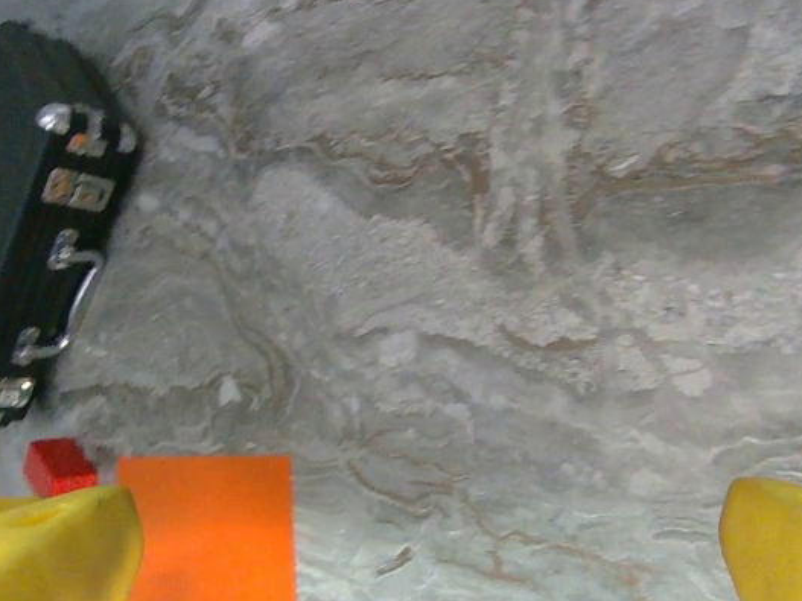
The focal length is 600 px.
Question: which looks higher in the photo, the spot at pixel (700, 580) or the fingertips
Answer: In the photo, the fingertips appear higher than the spot at pixel (700, 580).

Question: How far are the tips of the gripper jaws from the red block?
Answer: 44.9 cm away.

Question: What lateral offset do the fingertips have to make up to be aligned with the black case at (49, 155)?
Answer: 25.8 cm left to line up with the black case.

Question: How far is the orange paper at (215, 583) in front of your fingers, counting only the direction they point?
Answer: Around 16.0 cm forward.

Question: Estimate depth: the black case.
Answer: I'd say 40.5 cm.

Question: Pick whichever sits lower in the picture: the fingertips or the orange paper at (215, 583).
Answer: In the picture, the orange paper at (215, 583) appears lower than the fingertips.

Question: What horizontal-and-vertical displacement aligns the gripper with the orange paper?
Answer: Approximately 11.8 cm left and 22.0 cm down.

